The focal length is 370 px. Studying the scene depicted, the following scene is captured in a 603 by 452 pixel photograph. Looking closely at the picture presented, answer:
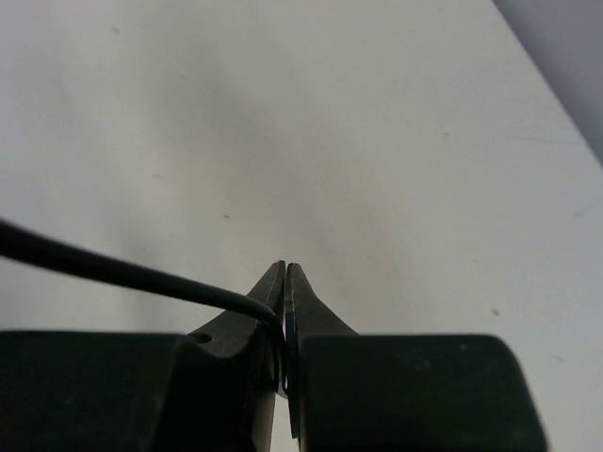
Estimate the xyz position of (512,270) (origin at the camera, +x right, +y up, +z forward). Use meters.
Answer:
(0.222, -0.041, 0.386)

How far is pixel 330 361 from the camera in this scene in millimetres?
32

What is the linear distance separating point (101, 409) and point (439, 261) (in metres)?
0.386

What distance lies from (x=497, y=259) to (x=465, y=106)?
0.619 feet

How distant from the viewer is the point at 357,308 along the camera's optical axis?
14.10 inches

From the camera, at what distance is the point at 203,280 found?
13.85 inches

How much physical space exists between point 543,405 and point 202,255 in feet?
1.172

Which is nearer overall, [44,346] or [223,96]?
[44,346]

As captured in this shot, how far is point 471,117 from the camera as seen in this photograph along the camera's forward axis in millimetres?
439

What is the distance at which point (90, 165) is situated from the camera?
0.375m

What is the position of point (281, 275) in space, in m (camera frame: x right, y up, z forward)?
(-0.007, -0.015, 0.128)

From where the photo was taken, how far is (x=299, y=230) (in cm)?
37.6

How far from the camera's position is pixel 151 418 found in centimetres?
2.9

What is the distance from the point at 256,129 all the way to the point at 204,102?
6.7cm

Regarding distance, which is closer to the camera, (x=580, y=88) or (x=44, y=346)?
(x=44, y=346)

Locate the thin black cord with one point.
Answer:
[122, 271]

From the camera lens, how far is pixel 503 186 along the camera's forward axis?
415mm
